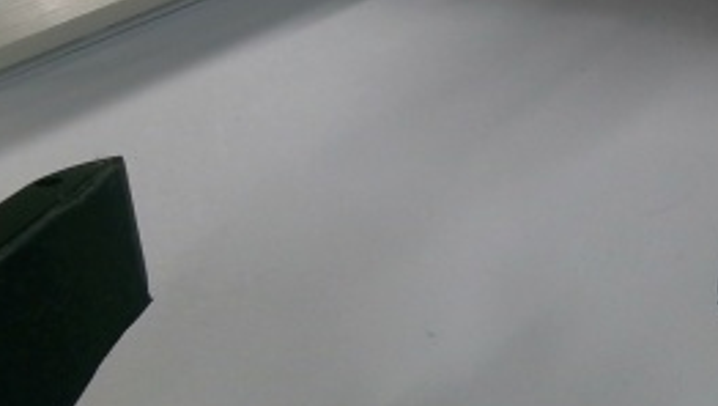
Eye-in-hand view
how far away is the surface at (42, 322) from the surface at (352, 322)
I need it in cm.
~10.7 cm

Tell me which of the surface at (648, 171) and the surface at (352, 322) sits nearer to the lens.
the surface at (352, 322)

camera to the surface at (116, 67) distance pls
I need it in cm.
~25.8 cm

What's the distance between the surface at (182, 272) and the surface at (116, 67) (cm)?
~11.8 cm

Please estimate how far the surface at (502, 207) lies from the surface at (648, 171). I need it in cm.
~5.6 cm

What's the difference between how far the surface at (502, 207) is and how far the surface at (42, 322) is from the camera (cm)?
~12.5 cm

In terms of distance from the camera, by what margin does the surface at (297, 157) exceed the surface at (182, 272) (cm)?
~3.1 cm

